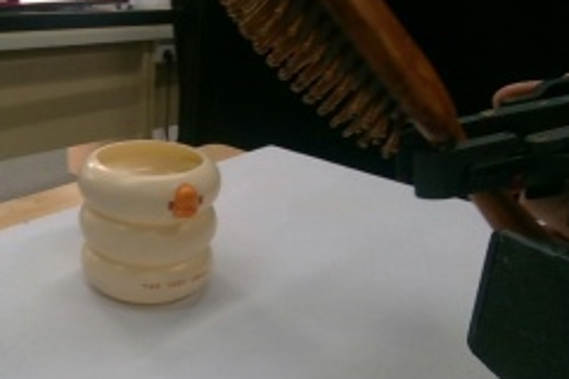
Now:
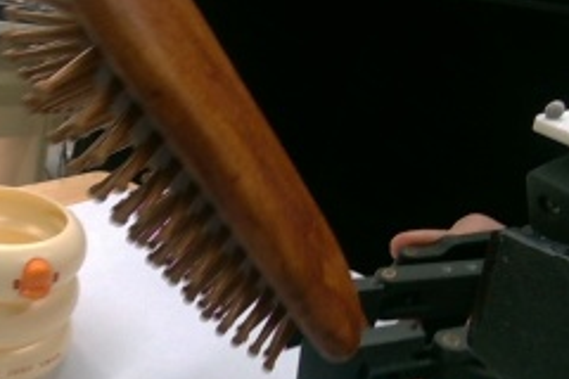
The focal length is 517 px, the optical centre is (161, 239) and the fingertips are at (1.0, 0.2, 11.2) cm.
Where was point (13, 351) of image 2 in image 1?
[169, 268]
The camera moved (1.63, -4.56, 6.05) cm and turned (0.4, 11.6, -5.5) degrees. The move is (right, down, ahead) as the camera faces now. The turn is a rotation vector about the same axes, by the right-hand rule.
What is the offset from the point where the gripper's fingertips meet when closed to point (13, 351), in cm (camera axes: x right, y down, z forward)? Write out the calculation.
Match in image 1: (169, 268)
Lens distortion: small
With the camera's turn undone = (169, 268) rotated by (-0.4, -11.6, 5.5) degrees = (60, 268)
Disparity in y = 268 - 351 = -83 px
Pixels from centre = 268 - 239 = 29 px
Depth = (focal length * move down - pixels from centre * move ahead) / disparity = (517 * (-4.56) - 29 * 6.05) / (-83) = (-2357.52 - 175.45) / (-83) = -2532.97 / (-83) = 30.5 cm
Right of the camera = (x - centre x) * depth / focal length = (13 - 161) * 30.5 / 517 = -8.7 cm
Down from the camera = (y - centre y) * depth / focal length = (351 - 239) * 30.5 / 517 = 6.6 cm
Offset = (right, down, depth) - fingertips = (-8.7, 6.6, 30.5) - (1.0, 0.2, 11.2) = (-9.7, 6.4, 19.3) cm
Between the fingers? no
